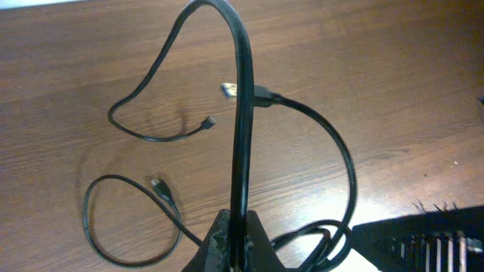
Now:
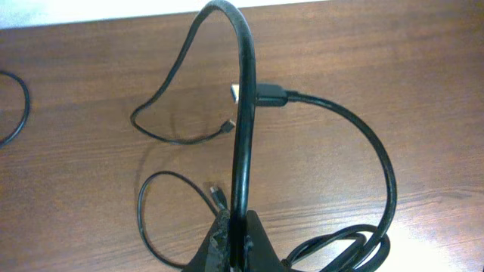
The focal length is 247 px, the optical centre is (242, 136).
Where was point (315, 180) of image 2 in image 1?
[258, 160]
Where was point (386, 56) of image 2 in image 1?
[314, 33]
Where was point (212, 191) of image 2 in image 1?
[154, 184]
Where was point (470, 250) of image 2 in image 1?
[397, 203]
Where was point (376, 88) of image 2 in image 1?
[307, 64]
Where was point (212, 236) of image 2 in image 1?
on the gripper
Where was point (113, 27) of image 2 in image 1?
[16, 16]
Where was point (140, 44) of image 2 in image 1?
[53, 35]
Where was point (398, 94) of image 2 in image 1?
[327, 69]
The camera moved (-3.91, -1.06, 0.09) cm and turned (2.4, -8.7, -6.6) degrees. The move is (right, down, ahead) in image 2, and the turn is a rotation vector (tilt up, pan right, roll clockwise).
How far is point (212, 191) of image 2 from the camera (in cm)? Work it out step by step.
In image 1: (154, 184)
Lens distortion: small
Without the rotation = (154, 184) rotated by (-2.4, 8.7, 6.6) degrees = (189, 185)
Shift in x = 189 - 212 = -23 px
Pixels from centre = 189 - 242 = -53 px
Depth = (focal length * move right - pixels from centre * move ahead) / shift = (247 * (-3.91) - (-53) * 0.09) / (-23) = (-965.77 - (-4.77)) / (-23) = -961 / (-23) = 41.8 cm
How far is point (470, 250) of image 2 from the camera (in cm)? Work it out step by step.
In image 1: (397, 203)
Lens distortion: small
Without the rotation = (397, 203) rotated by (-2.4, 8.7, 6.6) degrees = (447, 245)
Shift in x = 447 - 470 = -23 px
Pixels from centre = 447 - 242 = 205 px
Depth = (focal length * move right - pixels from centre * move ahead) / shift = (247 * (-3.91) - 205 * 0.09) / (-23) = (-965.77 - 18.45) / (-23) = -984.22 / (-23) = 42.8 cm
